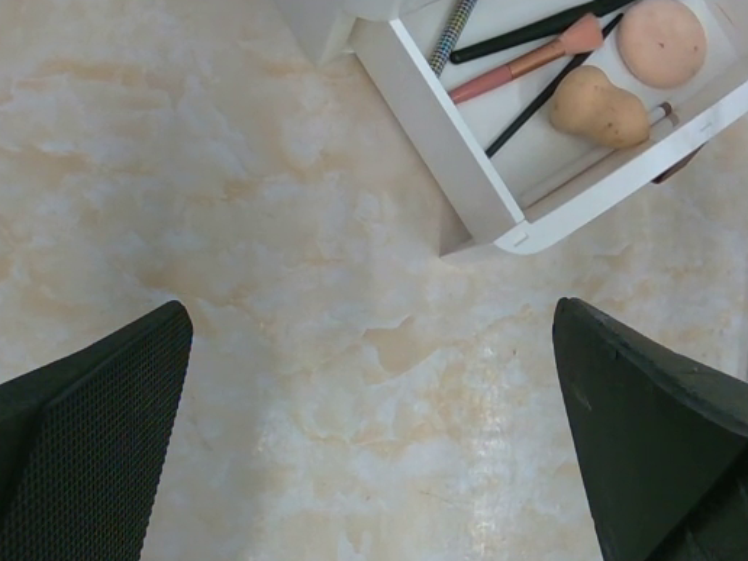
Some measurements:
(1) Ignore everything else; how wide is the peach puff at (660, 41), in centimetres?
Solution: 5.8 cm
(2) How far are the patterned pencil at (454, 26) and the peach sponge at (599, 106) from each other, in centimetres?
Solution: 9.4 cm
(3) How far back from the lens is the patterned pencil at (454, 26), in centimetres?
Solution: 36.2 cm
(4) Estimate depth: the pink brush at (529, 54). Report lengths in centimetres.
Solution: 36.8 cm
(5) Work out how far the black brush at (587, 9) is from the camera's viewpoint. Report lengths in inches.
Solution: 14.9 in
